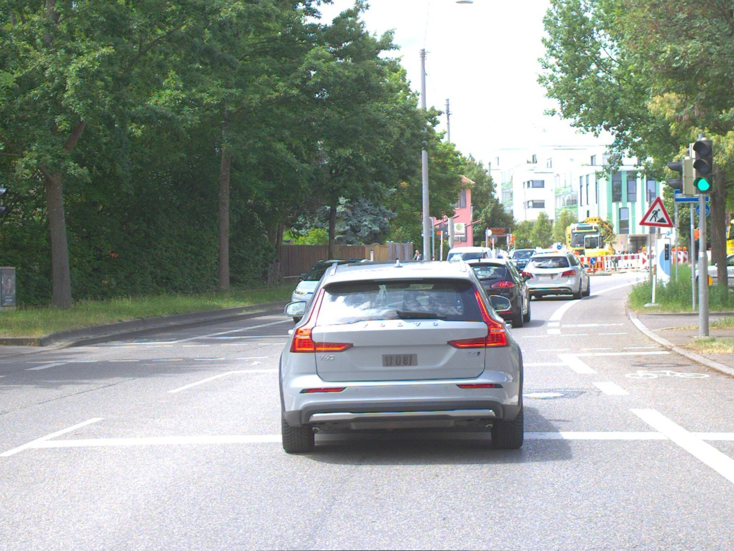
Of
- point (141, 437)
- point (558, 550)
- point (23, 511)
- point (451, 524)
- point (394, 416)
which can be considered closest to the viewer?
point (558, 550)

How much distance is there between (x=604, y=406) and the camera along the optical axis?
15.6 m

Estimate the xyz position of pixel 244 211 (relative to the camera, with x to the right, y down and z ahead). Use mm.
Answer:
(-4257, -2194, 54613)

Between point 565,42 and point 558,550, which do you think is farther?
point 565,42

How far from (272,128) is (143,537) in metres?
40.7

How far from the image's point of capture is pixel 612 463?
11566 mm

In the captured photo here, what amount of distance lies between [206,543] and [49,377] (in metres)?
14.1

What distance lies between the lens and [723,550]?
8.07 m

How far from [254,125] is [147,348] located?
1814cm

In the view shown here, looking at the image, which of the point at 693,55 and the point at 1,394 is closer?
the point at 1,394

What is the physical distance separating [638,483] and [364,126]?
36.0 meters

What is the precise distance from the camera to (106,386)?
792 inches

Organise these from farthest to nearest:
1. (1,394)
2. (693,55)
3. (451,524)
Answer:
1. (693,55)
2. (1,394)
3. (451,524)

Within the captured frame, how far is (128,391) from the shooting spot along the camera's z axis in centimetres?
1906

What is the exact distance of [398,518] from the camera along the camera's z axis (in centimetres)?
905

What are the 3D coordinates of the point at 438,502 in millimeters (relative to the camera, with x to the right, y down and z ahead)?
(442, 1392, 9724)

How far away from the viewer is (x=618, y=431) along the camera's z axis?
13511 millimetres

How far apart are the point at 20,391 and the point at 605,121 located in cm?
2125

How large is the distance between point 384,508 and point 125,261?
40.3 meters

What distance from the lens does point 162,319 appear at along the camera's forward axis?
3569 cm

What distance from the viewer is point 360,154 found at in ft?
183

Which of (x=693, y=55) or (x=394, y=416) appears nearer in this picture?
(x=394, y=416)

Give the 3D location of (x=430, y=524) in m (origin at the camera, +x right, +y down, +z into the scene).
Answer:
(0.36, 1.40, 8.94)
